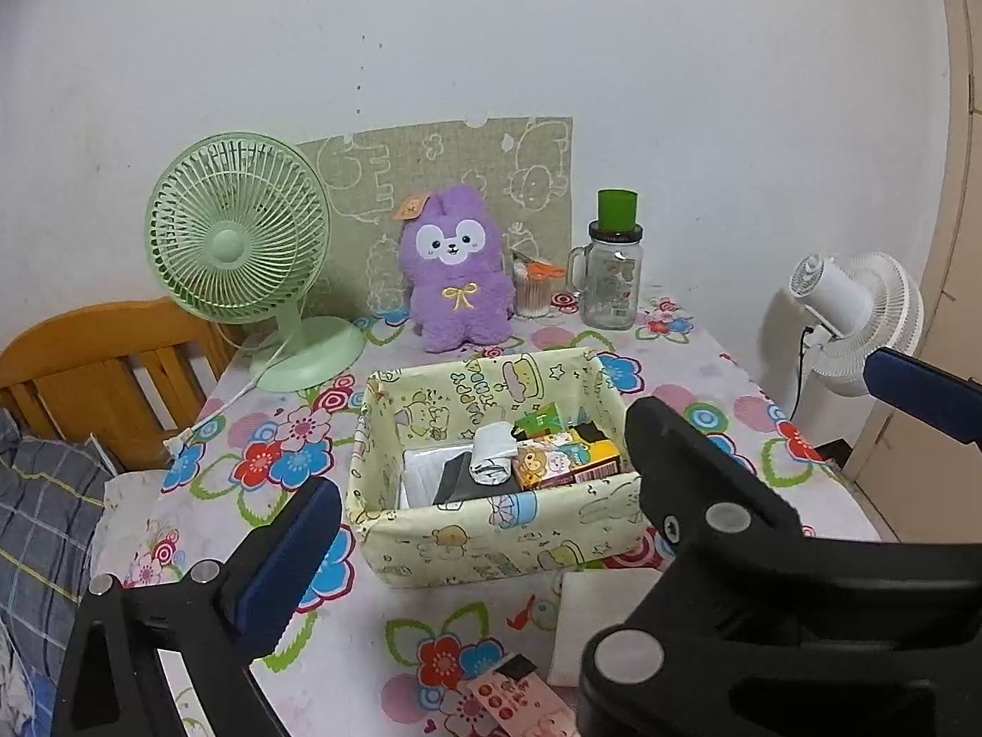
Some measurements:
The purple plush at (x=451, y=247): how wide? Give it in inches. 4.9 in
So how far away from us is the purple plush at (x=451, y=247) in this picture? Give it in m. 0.541 m
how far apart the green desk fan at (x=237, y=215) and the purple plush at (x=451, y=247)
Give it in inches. 10.8 in
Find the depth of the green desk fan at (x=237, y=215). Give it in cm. 34.3 cm
